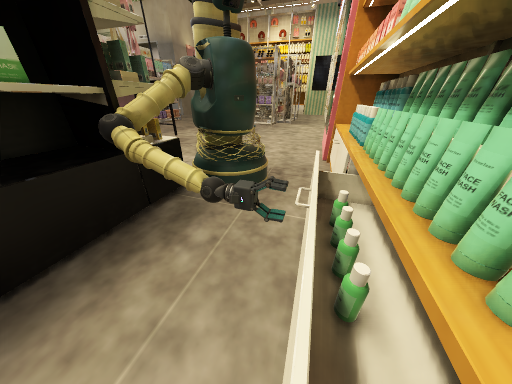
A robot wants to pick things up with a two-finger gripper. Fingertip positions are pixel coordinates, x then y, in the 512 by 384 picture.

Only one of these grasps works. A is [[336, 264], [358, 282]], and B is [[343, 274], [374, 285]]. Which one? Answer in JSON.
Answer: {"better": "B", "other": "finger_hits_object"}

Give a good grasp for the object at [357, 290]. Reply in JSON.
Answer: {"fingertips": [[345, 272], [371, 287]]}

